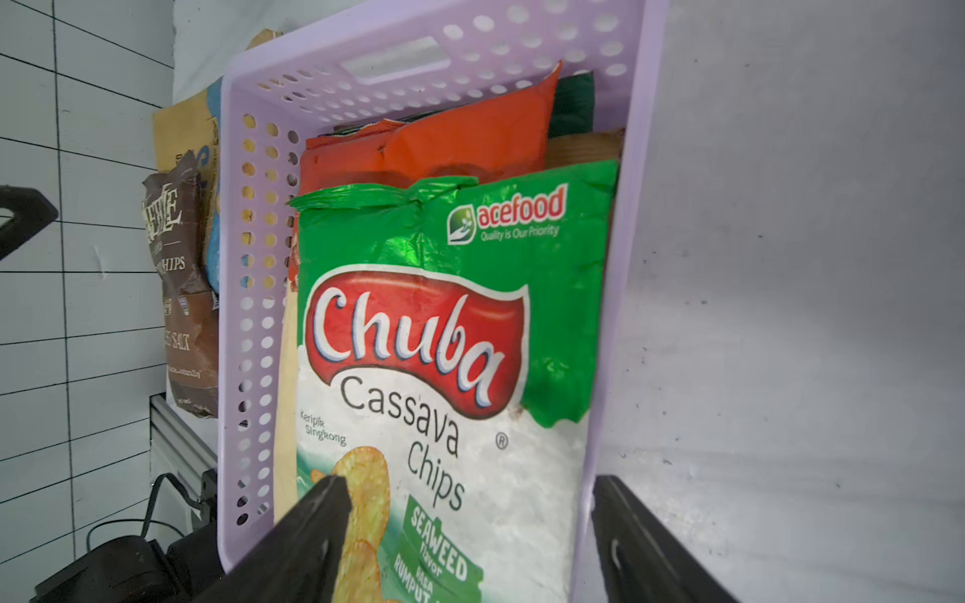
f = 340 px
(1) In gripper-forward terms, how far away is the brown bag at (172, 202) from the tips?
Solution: About 30.6 cm.
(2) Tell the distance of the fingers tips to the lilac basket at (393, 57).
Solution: About 19.3 cm.
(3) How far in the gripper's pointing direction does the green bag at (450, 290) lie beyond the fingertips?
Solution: About 7.4 cm.
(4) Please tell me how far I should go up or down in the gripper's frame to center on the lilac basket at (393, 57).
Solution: Up 11.6 cm.
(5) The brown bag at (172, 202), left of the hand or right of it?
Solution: Left.
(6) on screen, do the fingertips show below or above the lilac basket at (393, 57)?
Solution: Below.
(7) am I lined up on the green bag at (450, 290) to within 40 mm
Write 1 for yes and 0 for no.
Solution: 1
